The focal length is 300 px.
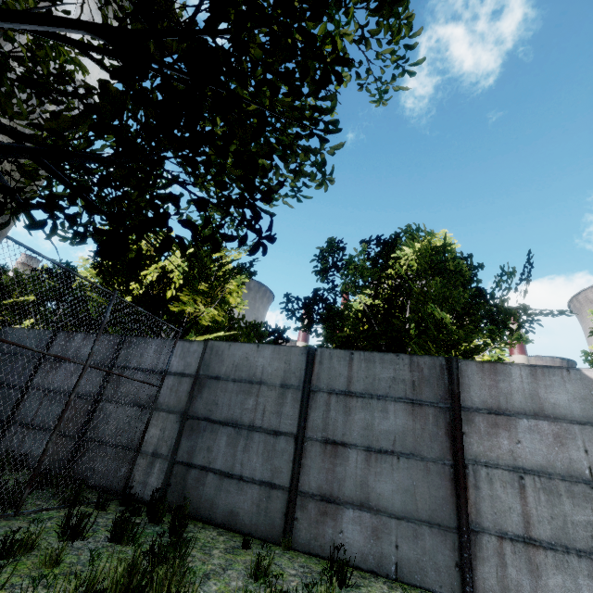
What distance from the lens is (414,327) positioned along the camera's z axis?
10.2 metres

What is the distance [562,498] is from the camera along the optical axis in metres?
4.67

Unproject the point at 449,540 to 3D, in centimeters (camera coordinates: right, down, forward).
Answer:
(248, 395, 479)

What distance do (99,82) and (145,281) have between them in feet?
26.0

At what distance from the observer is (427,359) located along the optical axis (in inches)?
237

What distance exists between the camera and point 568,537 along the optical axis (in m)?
4.47

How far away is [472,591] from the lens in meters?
4.45

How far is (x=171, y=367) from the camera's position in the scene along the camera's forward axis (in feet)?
25.7

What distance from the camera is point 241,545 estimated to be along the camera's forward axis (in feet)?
16.9

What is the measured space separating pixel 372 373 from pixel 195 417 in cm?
417

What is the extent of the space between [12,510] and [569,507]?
29.3ft

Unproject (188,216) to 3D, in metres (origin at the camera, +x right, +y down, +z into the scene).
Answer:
(-1.63, -1.21, 4.49)

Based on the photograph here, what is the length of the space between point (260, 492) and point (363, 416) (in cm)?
253

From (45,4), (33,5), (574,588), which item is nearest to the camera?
(33,5)

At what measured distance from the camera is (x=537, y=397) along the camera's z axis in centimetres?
535

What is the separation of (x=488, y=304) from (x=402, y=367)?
16.1ft

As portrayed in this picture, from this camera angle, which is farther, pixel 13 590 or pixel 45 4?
pixel 45 4

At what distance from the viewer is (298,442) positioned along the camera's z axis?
19.7ft

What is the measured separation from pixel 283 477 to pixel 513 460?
13.5 feet

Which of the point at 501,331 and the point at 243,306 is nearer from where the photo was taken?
the point at 501,331

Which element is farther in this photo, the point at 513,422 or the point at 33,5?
the point at 513,422

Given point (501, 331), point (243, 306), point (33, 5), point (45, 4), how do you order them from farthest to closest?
point (243, 306) > point (501, 331) > point (45, 4) > point (33, 5)

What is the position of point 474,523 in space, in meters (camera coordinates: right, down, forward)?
(2.90, 3.69, 4.83)
